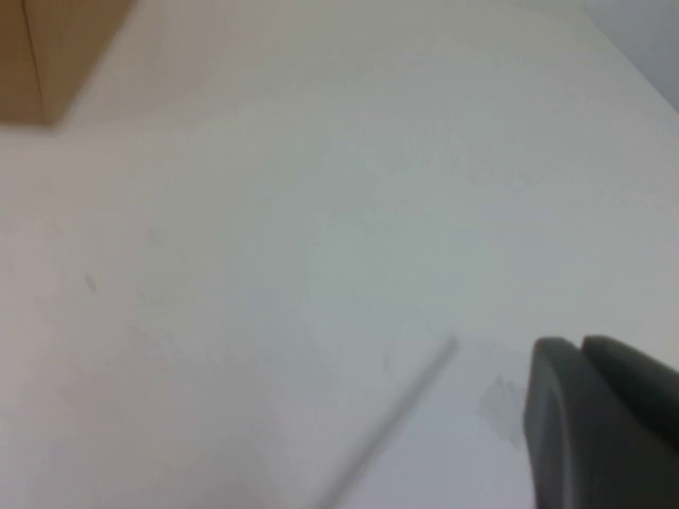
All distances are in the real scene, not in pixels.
Question: The point at (480, 224) is how far from the point at (333, 193)? Reply in plain English.
Answer: roughly 9.6 cm

Question: Which lies at a shorter distance from the camera: the point at (31, 281) or the point at (480, 224)? Reply in plain English.
Answer: It looks like the point at (31, 281) is nearer.

Question: Which is closer: the point at (585, 66), the point at (467, 319)? Reply in plain English.
Answer: The point at (467, 319).

